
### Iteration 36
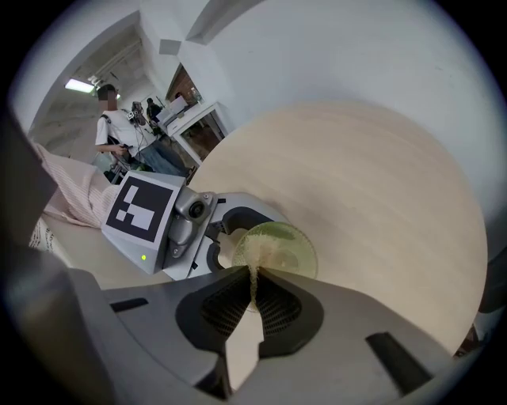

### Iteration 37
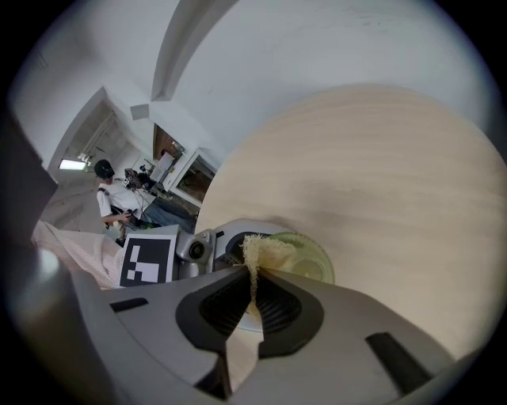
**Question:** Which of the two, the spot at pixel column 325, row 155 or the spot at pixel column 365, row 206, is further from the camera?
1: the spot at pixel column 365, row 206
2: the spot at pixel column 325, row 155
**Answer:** 2

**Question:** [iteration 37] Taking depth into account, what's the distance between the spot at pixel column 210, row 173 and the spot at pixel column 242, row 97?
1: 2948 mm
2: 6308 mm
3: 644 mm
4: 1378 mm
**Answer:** 4

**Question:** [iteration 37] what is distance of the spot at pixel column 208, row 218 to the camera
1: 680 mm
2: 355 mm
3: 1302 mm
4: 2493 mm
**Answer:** 2

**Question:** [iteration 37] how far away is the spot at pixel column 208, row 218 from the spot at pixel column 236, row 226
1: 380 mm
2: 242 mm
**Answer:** 2

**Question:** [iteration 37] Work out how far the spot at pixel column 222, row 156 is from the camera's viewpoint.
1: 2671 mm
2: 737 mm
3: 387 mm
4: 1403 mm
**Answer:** 4

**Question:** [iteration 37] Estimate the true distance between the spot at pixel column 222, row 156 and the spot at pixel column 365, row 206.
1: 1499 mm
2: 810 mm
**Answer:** 1

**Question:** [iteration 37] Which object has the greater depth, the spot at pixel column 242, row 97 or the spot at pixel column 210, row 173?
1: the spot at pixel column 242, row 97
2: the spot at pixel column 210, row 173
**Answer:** 2

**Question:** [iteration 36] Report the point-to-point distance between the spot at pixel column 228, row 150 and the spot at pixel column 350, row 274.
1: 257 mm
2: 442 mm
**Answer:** 2

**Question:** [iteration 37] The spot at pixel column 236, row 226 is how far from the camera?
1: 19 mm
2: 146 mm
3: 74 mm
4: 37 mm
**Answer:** 2

